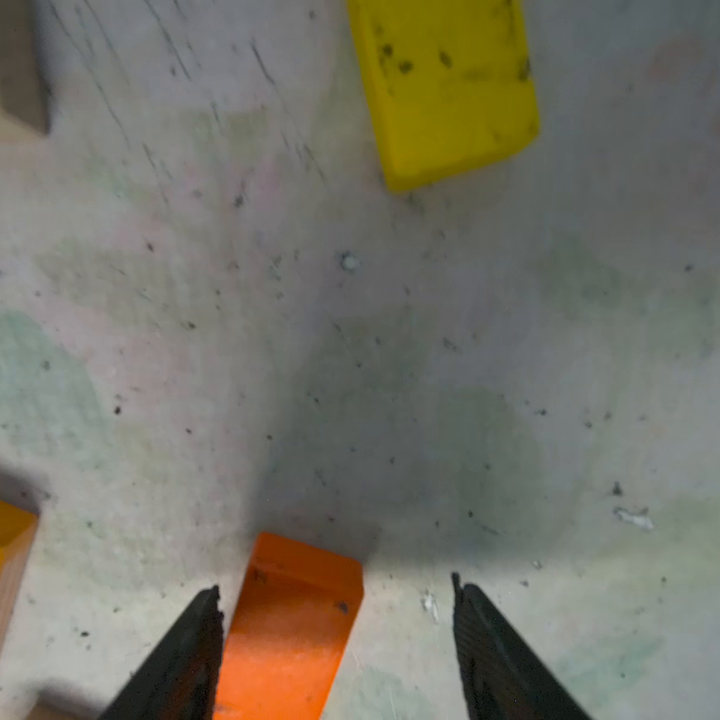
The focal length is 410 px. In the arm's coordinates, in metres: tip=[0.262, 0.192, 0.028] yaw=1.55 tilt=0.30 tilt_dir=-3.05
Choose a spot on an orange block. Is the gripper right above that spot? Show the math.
Orange block: at (301, 596)
Where the gripper would land: (330, 602)
Error right in the picture ≈ -0.007 m
Error up in the picture ≈ 0.002 m
Picture right, in the arm's axes = (cos(yaw), sin(yaw)) = (cos(1.55), sin(1.55)) = (0.021, 1.000)
Picture up, in the arm's axes = (-sin(yaw), cos(yaw)) = (-1.000, 0.021)
Move = error right × picture right + error up × picture up = -0.007 × (0.021, 1.000) + 0.002 × (-1.000, 0.021) = (-0.002, -0.007) m
Goal = tip + move = (0.262, 0.192) + (-0.002, -0.007) = (0.260, 0.185) m
Length of the move = √((-0.002)² + (-0.007)²) = 0.007 m
Lined up (within 0.02 m)? 0.007 < 0.02, so yes
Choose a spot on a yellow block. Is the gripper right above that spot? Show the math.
Yellow block: at (445, 63)
Where the gripper would land: (330, 602)
Error right in the picture ≈ 0.020 m
Error up in the picture ≈ 0.106 m
Picture right, in the arm's axes = (cos(yaw), sin(yaw)) = (cos(1.55), sin(1.55)) = (0.021, 1.000)
Picture up, in the arm's axes = (-sin(yaw), cos(yaw)) = (-1.000, 0.021)
Move = error right × picture right + error up × picture up = 0.020 × (0.021, 1.000) + 0.106 × (-1.000, 0.021) = (-0.106, 0.022) m
Goal = tip + move = (0.262, 0.192) + (-0.106, 0.022) = (0.156, 0.214) m
Length of the move = √((-0.106)² + 0.022²) = 0.108 m
Lined up (within 0.02 m)? 0.108 ≥ 0.02, so no
